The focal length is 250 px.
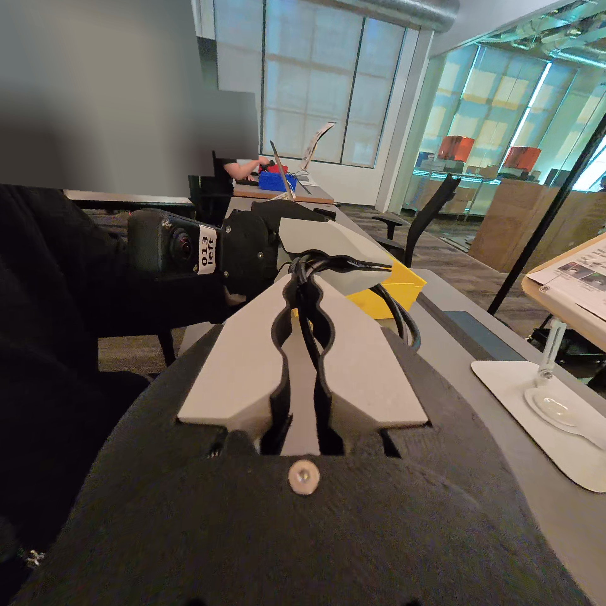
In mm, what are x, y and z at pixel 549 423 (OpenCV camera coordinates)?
(383, 187, 395)

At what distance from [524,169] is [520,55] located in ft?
6.050

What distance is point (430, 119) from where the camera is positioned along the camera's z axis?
15.299 ft

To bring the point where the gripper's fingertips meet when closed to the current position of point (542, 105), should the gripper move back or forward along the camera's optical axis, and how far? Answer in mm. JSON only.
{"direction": "forward", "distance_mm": 4556}

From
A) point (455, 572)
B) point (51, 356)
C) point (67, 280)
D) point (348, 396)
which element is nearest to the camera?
point (455, 572)

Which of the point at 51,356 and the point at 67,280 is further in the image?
the point at 67,280

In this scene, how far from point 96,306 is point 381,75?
586.7cm

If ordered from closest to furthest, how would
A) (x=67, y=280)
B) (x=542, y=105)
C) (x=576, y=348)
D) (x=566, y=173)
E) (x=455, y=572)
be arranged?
(x=455, y=572) → (x=67, y=280) → (x=576, y=348) → (x=566, y=173) → (x=542, y=105)

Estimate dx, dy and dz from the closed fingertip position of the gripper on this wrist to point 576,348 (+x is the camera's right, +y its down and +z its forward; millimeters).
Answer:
(1774, 313, 1499)

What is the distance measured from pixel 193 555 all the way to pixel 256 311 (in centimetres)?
7.2

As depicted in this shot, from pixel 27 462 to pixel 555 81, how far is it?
757.2 centimetres

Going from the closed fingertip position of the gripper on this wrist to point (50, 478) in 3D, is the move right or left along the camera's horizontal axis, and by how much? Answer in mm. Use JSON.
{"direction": "left", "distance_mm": 219}

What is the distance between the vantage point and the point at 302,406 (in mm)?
380

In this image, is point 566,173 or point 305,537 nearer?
point 305,537

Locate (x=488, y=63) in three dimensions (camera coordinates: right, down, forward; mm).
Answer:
(3175, -4111, 4360)

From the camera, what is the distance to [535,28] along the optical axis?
11.043 ft

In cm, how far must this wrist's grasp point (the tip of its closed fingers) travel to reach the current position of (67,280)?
30.9

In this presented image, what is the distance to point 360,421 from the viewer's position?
0.065 meters

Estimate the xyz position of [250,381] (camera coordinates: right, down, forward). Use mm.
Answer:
(-15, 23, 73)

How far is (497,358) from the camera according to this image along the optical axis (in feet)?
1.737

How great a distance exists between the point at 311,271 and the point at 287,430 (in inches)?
10.25

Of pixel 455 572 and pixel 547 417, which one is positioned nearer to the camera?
pixel 455 572

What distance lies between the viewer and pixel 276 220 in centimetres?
20.6

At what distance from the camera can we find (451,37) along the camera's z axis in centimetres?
362.6

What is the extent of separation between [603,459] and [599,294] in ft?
0.762

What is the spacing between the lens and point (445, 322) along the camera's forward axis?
24.63 inches

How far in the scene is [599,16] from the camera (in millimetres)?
3186
